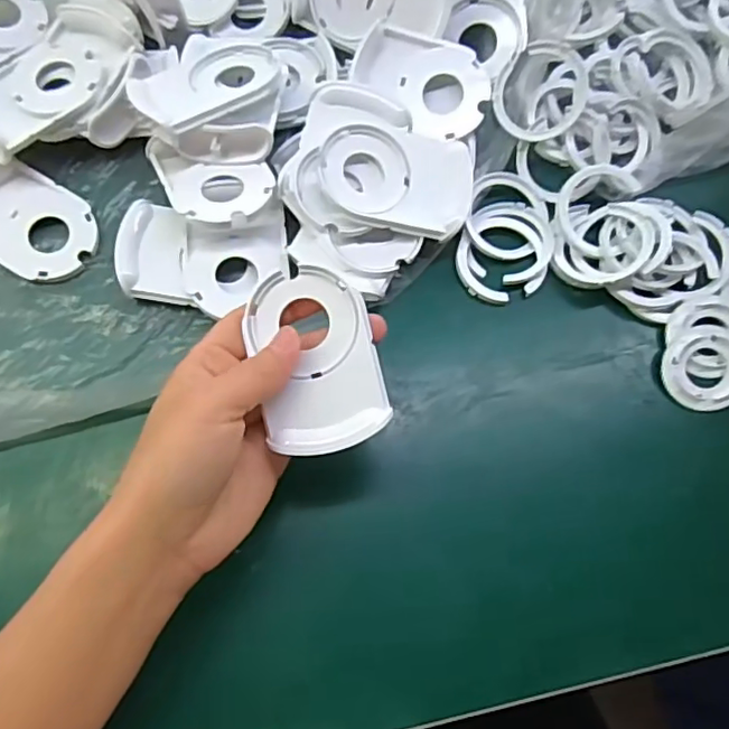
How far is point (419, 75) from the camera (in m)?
0.366
